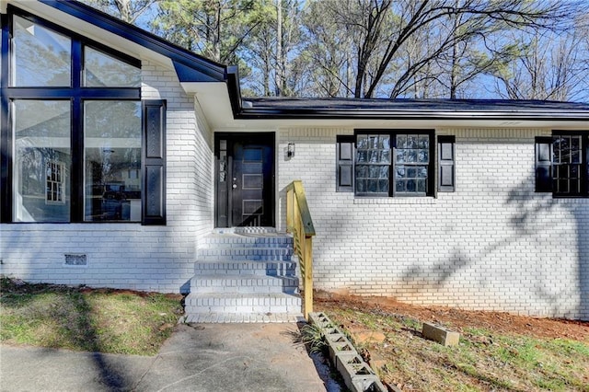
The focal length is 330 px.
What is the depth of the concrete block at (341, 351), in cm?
295.3
